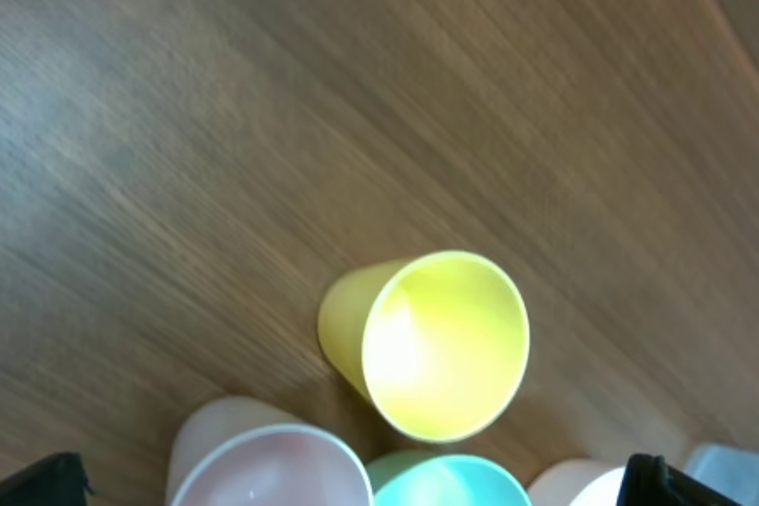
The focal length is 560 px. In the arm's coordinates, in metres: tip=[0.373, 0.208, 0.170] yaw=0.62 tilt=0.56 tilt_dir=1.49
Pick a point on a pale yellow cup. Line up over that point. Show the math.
Pale yellow cup: at (420, 323)
Going straight down, the gripper lands at: (208, 342)
Gap right in the picture ≈ 0.106 m
Gap up in the picture ≈ 0.007 m
Picture right, in the arm's axes = (cos(yaw), sin(yaw)) = (cos(0.62), sin(0.62)) = (0.814, 0.581)
Picture up, in the arm's axes = (-sin(yaw), cos(yaw)) = (-0.581, 0.814)
Move = gap right * picture right + gap up * picture up = 0.106 * (0.814, 0.581) + 0.007 * (-0.581, 0.814) = (0.082, 0.067) m
Target = tip + move = (0.373, 0.208) + (0.082, 0.067) = (0.455, 0.275) m
Length of the move = sqrt(0.082^2 + 0.067^2) = 0.106 m
Already lined up (within 0.02 m)? 0.106 >= 0.02, so no
